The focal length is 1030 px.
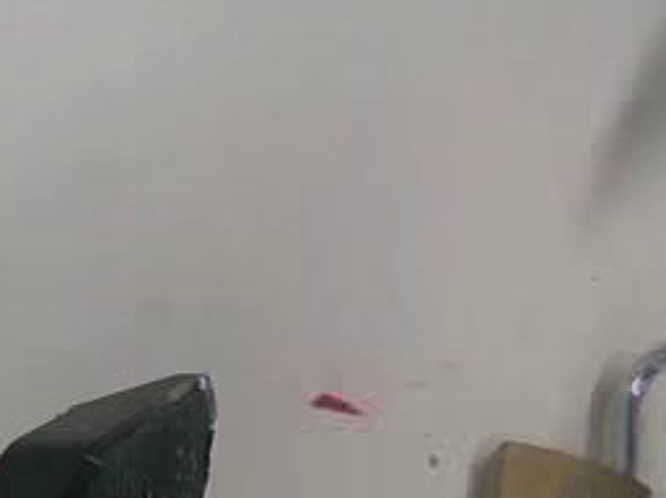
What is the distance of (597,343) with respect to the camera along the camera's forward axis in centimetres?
16.7

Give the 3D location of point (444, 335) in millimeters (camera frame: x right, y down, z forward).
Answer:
(18, 14, 159)

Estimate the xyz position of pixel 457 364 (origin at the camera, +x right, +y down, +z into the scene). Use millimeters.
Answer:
(19, 18, 157)

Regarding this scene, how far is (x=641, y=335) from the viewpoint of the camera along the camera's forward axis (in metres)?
0.17

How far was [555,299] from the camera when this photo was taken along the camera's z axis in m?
0.17

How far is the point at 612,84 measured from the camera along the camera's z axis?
0.22 metres

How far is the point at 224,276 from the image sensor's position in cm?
15.3

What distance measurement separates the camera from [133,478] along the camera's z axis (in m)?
0.08

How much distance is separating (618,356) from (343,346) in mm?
49

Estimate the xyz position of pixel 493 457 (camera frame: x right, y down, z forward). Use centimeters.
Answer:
(2.4, 3.1, 14.8)

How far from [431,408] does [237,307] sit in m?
0.03

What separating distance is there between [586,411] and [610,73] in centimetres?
8.9

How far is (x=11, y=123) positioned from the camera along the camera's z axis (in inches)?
6.22

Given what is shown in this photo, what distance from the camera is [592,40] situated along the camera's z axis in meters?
0.22

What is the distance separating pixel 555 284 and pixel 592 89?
58mm

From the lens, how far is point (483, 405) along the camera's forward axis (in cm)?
15.3
